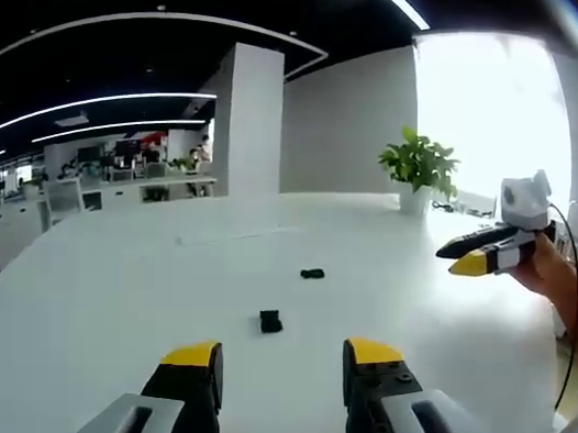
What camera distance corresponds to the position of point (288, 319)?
0.729 feet

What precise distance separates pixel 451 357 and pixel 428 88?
263.4cm

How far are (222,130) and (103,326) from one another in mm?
2635

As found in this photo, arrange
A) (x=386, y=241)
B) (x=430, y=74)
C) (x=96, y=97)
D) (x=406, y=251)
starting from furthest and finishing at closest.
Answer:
1. (x=96, y=97)
2. (x=430, y=74)
3. (x=386, y=241)
4. (x=406, y=251)

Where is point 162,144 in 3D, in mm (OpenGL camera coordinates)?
(-2919, 1736, -4662)

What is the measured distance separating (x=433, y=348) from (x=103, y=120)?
20.004ft

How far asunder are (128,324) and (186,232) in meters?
0.318

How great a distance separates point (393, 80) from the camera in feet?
6.637

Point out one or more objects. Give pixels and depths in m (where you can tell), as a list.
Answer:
- green potted plant [418, 168]: 0.786 m
- white table [78, 311]

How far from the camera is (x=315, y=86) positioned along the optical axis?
2816 mm

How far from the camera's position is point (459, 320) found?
204 mm

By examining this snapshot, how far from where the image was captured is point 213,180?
2.295 meters

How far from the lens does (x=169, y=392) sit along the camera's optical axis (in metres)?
0.053

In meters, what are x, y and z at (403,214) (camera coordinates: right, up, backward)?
(0.434, 0.012, -0.802)

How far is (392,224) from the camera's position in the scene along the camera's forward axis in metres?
0.636

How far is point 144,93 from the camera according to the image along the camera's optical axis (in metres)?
3.238

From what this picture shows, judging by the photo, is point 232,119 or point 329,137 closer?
point 232,119

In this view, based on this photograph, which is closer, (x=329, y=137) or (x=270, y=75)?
(x=270, y=75)
